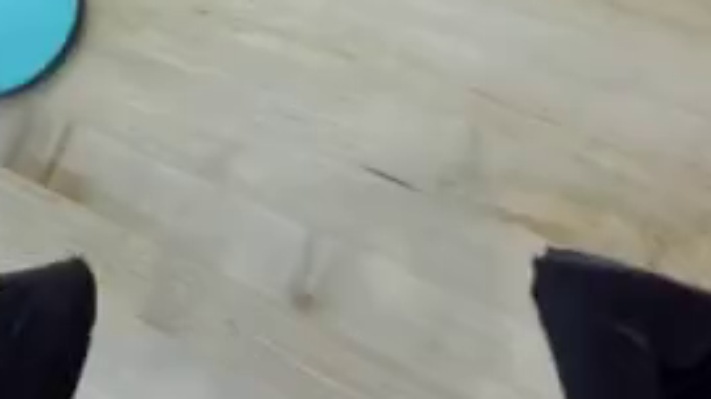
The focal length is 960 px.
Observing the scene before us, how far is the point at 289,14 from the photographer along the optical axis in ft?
1.961

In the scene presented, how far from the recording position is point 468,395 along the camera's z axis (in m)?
0.496

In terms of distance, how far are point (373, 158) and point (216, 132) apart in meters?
0.103

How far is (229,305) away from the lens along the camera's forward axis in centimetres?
54.7

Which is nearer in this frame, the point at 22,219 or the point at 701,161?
the point at 701,161

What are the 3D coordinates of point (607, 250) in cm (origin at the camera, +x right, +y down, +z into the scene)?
(12.9, 2.6, 50.0)

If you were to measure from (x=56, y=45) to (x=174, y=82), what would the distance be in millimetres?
92

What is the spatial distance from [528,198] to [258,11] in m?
0.212

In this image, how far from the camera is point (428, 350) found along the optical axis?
509mm

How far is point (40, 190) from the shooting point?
607 millimetres

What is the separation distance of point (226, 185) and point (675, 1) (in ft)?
0.895

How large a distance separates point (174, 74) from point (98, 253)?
12.3cm

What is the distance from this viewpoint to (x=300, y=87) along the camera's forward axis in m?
0.580

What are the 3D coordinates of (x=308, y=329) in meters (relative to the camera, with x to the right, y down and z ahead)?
(-0.027, 0.072, 0.530)

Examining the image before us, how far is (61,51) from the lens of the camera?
634 mm

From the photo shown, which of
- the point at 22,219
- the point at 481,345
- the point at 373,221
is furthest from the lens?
the point at 22,219

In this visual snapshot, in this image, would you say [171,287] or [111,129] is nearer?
[171,287]

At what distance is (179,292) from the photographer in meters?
0.558

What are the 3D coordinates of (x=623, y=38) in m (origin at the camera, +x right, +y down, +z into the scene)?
(0.146, -0.089, 0.535)

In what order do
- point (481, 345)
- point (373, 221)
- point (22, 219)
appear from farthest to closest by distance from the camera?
point (22, 219), point (373, 221), point (481, 345)

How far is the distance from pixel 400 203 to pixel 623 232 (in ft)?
0.392

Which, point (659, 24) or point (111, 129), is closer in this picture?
point (659, 24)

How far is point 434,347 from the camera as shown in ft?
1.668
